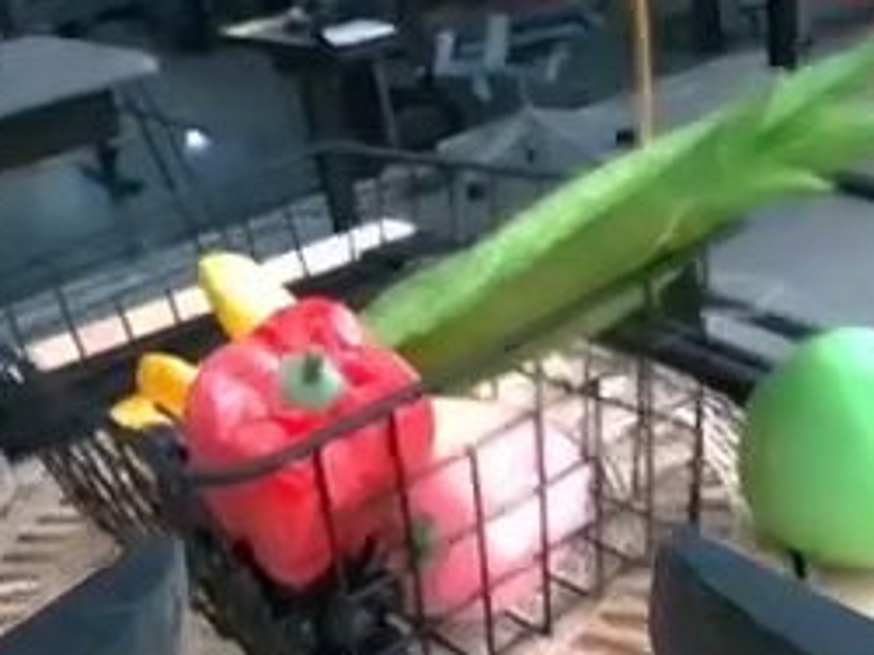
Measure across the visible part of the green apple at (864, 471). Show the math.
True size ~ 8.2 cm
Edges: (860, 569), (871, 329)
Apparent size = sqrt((871 - 860)**2 + (569 - 329)**2) = 240 px
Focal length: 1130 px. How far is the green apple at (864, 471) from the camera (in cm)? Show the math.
Distance = focal length * true size / apparent size = 1130 * 8.2 / 240 = 38.6 cm
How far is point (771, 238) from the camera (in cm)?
284.3
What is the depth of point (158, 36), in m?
3.573
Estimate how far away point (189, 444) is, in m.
0.337
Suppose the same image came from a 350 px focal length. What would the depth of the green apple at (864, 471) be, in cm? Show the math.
Distance = focal length * true size / apparent size = 350 * 8.2 / 240 = 12.0 cm
